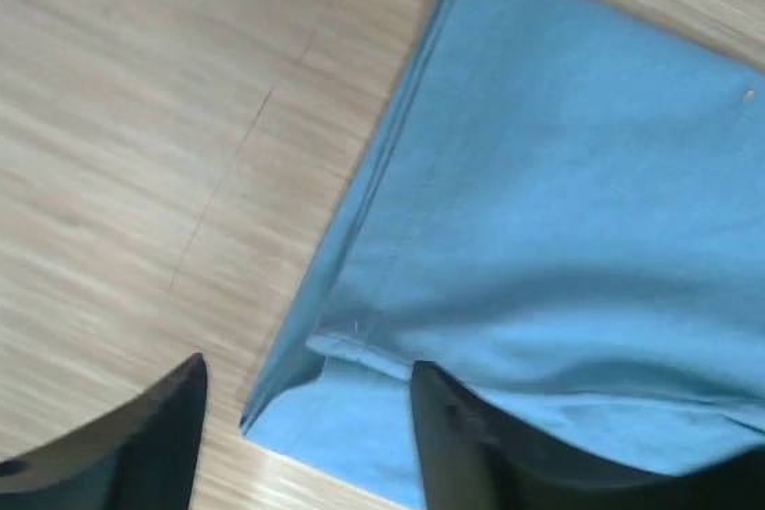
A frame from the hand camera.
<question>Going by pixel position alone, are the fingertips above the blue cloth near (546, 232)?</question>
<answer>no</answer>
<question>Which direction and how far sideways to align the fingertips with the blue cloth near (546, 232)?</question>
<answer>9.2 centimetres right</answer>
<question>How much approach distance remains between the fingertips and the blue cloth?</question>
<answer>7.6 centimetres</answer>
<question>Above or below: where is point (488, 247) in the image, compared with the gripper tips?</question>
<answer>above</answer>
